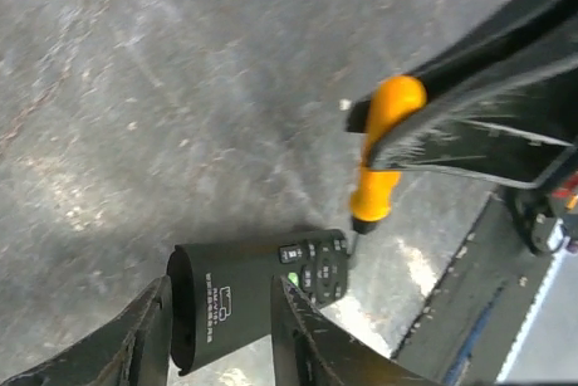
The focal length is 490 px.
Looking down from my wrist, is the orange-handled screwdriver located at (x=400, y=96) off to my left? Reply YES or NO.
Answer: NO
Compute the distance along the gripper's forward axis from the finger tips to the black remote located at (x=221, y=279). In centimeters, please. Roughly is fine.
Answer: 1
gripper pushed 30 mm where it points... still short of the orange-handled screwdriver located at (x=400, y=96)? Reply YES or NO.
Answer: YES
